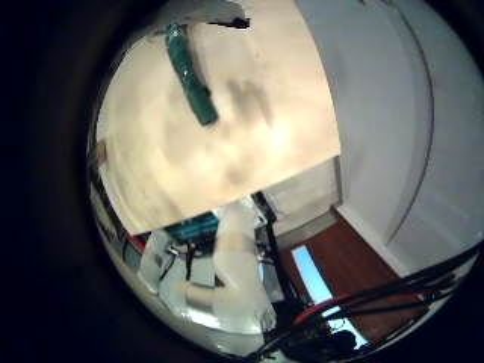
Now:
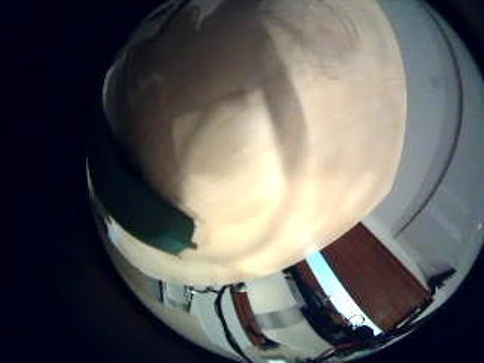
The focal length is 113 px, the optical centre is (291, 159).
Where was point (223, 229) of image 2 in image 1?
[226, 122]
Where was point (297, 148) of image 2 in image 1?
[255, 97]
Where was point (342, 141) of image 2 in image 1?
[272, 97]
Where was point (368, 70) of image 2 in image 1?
[285, 73]
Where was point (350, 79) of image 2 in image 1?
[274, 78]
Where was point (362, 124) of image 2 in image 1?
[282, 92]
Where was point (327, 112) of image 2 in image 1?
[265, 88]
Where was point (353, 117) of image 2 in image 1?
[276, 89]
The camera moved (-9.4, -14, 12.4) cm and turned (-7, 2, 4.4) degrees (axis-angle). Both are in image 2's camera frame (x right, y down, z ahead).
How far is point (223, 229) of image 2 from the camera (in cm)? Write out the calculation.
In image 1: (226, 122)
Lens distortion: too large to triangulate
Depth ≈ 6.7 cm
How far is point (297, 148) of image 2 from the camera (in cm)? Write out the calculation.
In image 1: (255, 97)
Lens distortion: too large to triangulate
Depth ≈ 6.4 cm
